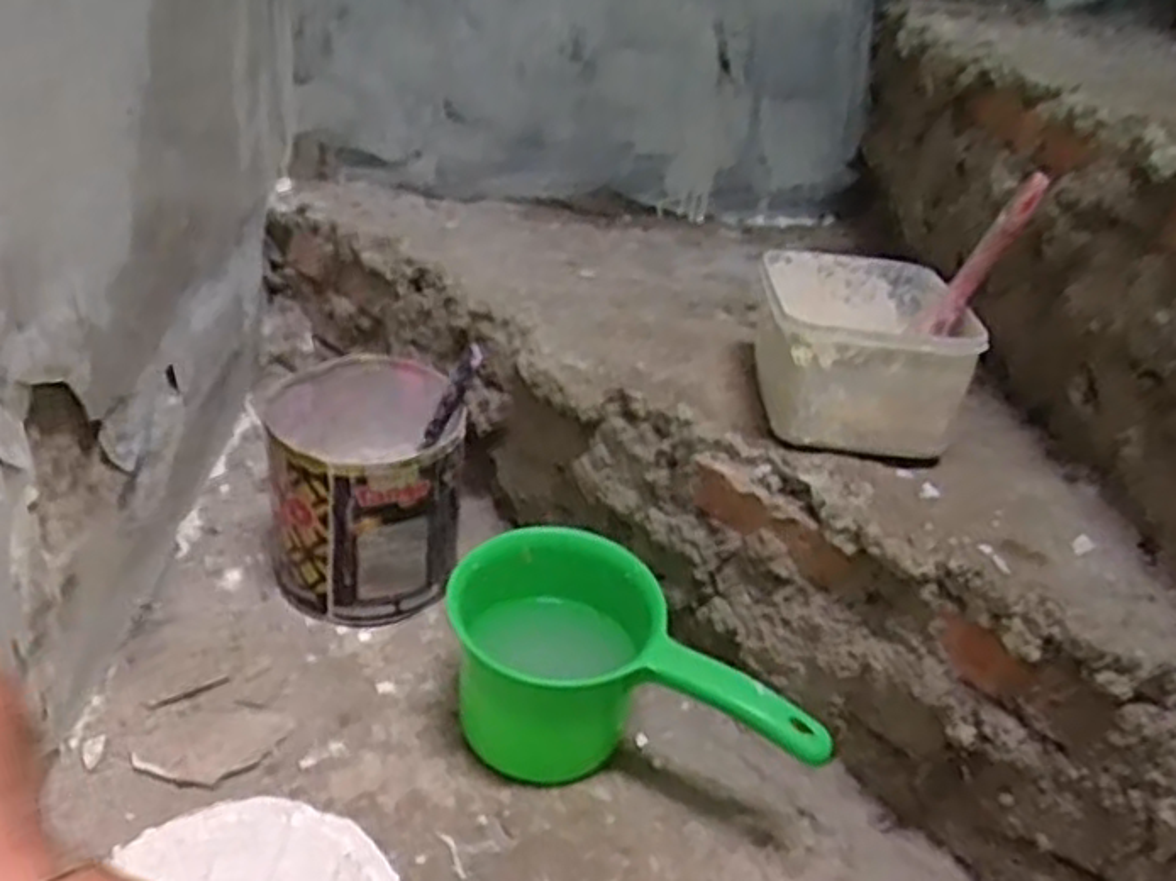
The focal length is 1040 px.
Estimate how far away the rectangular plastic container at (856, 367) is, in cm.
72.8
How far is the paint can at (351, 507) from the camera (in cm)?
81.1
